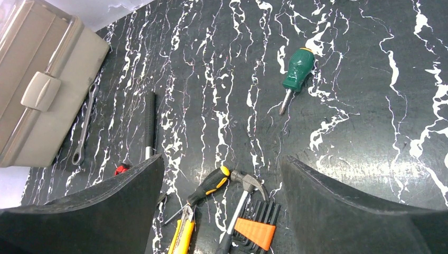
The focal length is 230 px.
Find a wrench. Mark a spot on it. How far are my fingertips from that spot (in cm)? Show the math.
Where the fingertips would meet: at (221, 158), depth: about 14.9 cm
Wrench: at (78, 156), depth: about 59.6 cm
Forward = object depth - fingertip depth = 59.6 - 14.9 = 44.7 cm
Right of the fingertips: about -38.1 cm
Down from the fingertips: about 5.2 cm
Total distance = sqrt(forward^2 + right^2 + down^2) = sqrt(44.7^2 + (-38.1)^2 + 5.2^2) = 59.0 cm
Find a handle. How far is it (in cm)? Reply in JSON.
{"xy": [216, 178], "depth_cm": 34.2}
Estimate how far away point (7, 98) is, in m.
0.535
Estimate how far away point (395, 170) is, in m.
0.255
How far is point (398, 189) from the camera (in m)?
0.250
